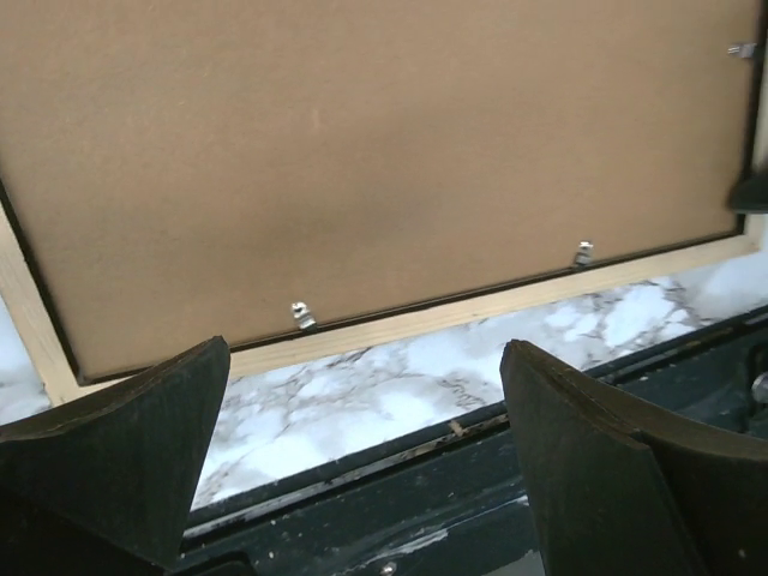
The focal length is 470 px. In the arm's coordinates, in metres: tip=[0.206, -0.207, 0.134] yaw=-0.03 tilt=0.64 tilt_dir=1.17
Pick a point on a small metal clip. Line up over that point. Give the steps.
Small metal clip: pixel (303, 315)
Spot straight below the gripper: (321, 273)
Gap right in the image ≈ -0.011 m
Gap up in the image ≈ -0.022 m
Image right, in the arm's axes = (cos(yaw), sin(yaw)) = (cos(-0.03), sin(-0.03)) = (1.000, -0.030)
Image up, in the arm's axes = (-sin(yaw), cos(yaw)) = (0.030, 1.000)
Move = gap right × image right + gap up × image up = -0.011 × (1.000, -0.030) + (-0.022) × (0.030, 1.000) = (-0.012, -0.022) m
New position = tip + move = (0.206, -0.207) + (-0.012, -0.022) = (0.194, -0.229) m
Length of the move = √((-0.012)² + (-0.022)²) = 0.025 m
Already lined up (within 0.02 m)? 0.025 ≥ 0.02, so no
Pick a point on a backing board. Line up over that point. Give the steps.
Backing board: pixel (222, 162)
Spot straight below the gripper: (321, 273)
Gap right in the image ≈ -0.046 m
Gap up in the image ≈ 0.058 m
Image right, in the arm's axes = (cos(yaw), sin(yaw)) = (cos(-0.03), sin(-0.03)) = (1.000, -0.030)
Image up, in the arm's axes = (-sin(yaw), cos(yaw)) = (0.030, 1.000)
Move = gap right × image right + gap up × image up = -0.046 × (1.000, -0.030) + 0.058 × (0.030, 1.000) = (-0.044, 0.059) m
New position = tip + move = (0.206, -0.207) + (-0.044, 0.059) = (0.162, -0.148) m
Length of the move = √((-0.044)² + 0.059²) = 0.074 m
Already lined up (within 0.02 m)? 0.074 ≥ 0.02, so no
